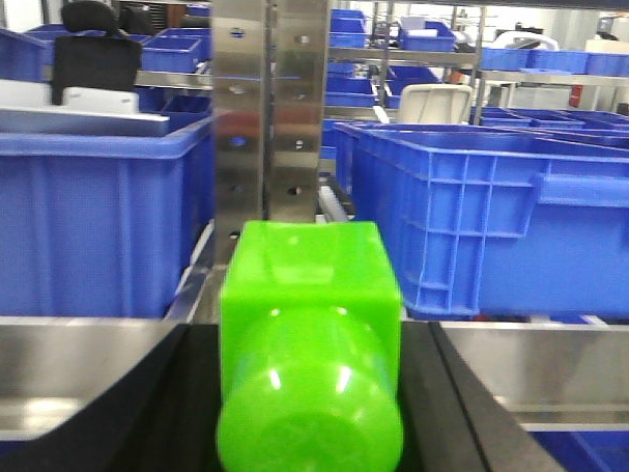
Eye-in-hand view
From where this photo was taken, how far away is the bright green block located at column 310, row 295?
~0.086 meters
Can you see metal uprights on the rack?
Yes, there are metal uprights with holes in them on the rack.
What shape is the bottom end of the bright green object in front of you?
Rounded, like a ball
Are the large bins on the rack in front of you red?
No, the large bins are blue.
